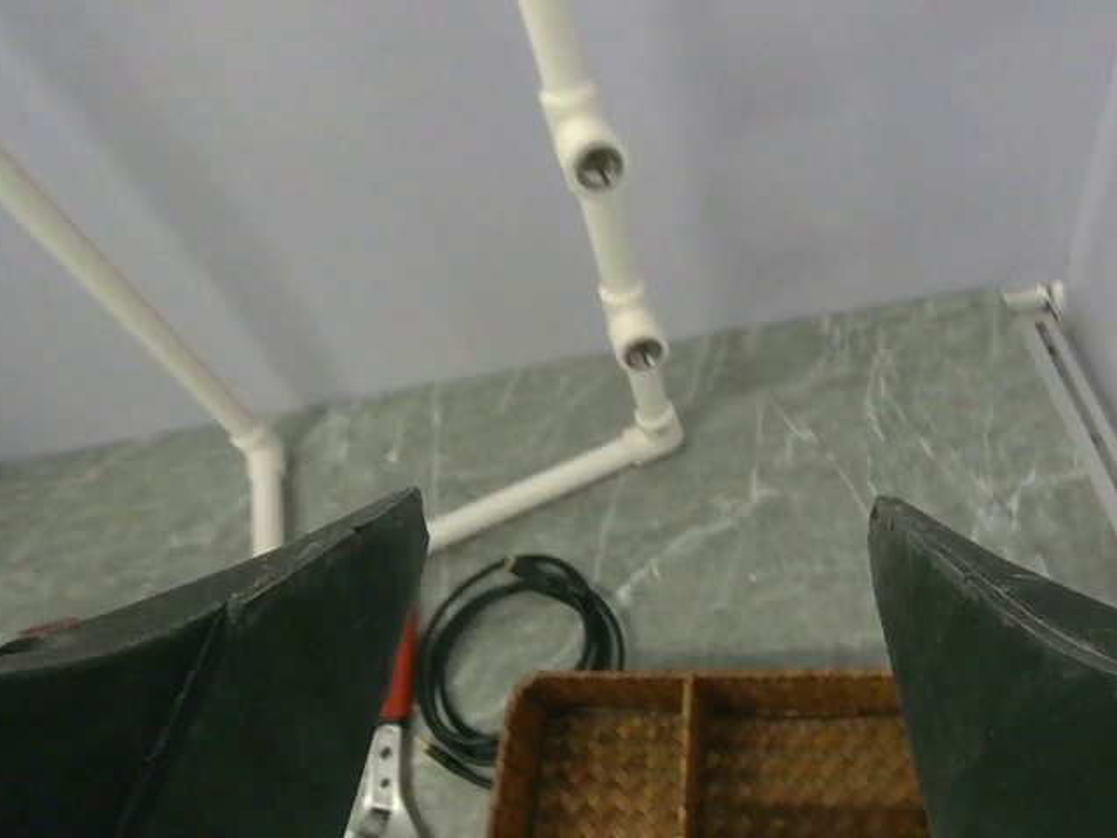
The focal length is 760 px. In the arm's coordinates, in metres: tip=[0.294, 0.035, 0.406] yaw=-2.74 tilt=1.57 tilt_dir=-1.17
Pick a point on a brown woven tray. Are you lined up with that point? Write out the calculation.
Brown woven tray: pixel (711, 769)
Going straight down, the gripper lands: below the picture
Gap right in the picture ≈ -0.059 m
Gap up in the picture ≈ 0.059 m
Picture right, in the arm's axes = (cos(yaw), sin(yaw)) = (cos(-2.74), sin(-2.74)) = (-0.920, -0.391)
Picture up, in the arm's axes = (-sin(yaw), cos(yaw)) = (0.391, -0.920)
Move = gap right · picture right + gap up · picture up = -0.059 · (-0.920, -0.391) + 0.059 · (0.391, -0.920) = (0.077, -0.031) m
New position = tip + move = (0.294, 0.035) + (0.077, -0.031) = (0.371, 0.004) m
Distance to move = √(0.077² + (-0.031)²) = 0.083 m
Lined up (within 0.02 m)? 0.083 ≥ 0.02, so no
